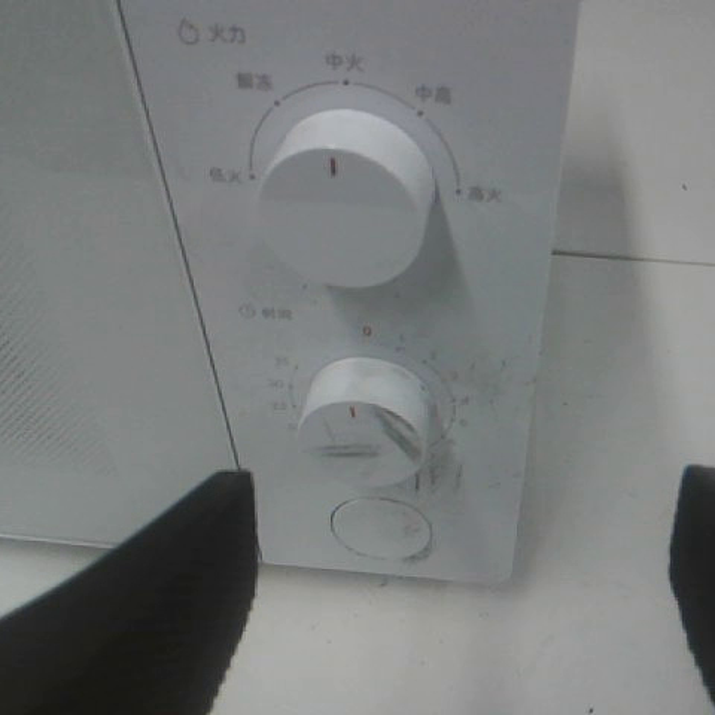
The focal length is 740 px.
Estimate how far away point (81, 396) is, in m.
0.23
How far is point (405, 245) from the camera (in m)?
0.16
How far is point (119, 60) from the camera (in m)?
0.16
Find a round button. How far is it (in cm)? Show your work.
Location: (373, 525)
Opposite edges: (332, 522), (430, 536)
Size in pixels = √((430 − 332)² + (536 − 522)²) = 99 px
True size ≈ 3.5 cm
Distance from the camera = focal length × true size / size in pixels = 740 × 3.5 / 99 = 26.2 cm
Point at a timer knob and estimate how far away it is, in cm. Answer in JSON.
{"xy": [368, 422], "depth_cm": 20.1}
